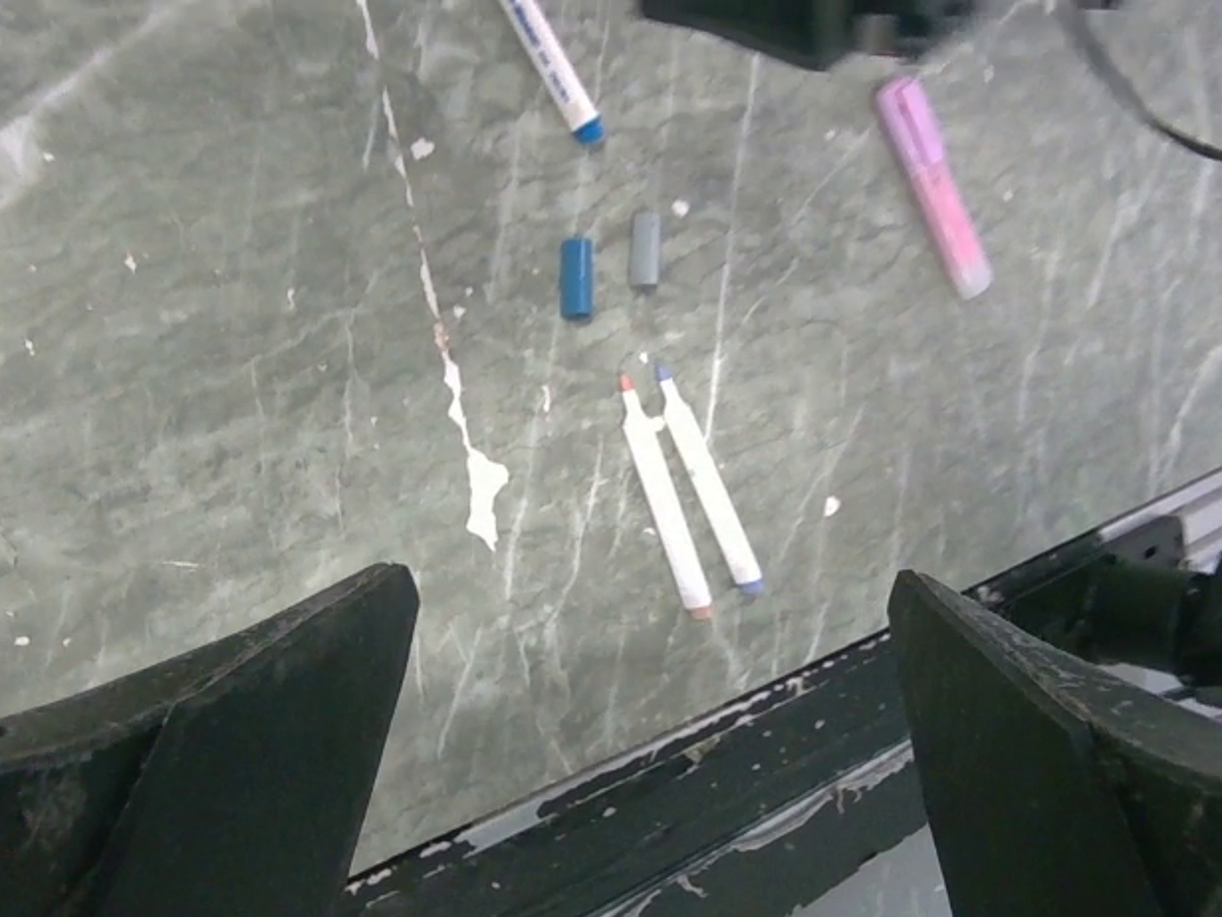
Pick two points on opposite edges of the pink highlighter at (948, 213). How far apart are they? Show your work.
Actual size: about 11.6 cm
Opposite edges: (892, 82), (981, 290)
Size in pixels = sqrt((981 - 892)^2 + (290 - 82)^2) = 226 px
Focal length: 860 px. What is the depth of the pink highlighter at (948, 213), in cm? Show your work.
Distance from the camera = focal length * actual size / size in pixels = 860 * 11.6 / 226 = 44.1 cm
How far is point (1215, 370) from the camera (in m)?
0.618
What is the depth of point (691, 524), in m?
0.382
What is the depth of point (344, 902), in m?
0.311
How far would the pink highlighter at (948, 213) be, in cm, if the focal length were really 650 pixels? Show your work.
Distance from the camera = focal length * actual size / size in pixels = 650 * 11.6 / 226 = 33.4 cm
